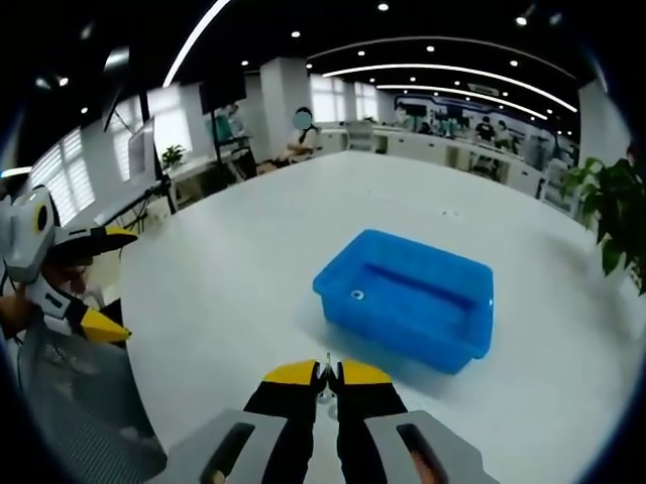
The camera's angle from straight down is 57 degrees.
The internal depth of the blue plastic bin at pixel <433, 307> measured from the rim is 5.1 cm.
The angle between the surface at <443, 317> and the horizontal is 1 degree.
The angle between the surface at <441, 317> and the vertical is 90 degrees.
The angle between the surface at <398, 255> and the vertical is 9 degrees.
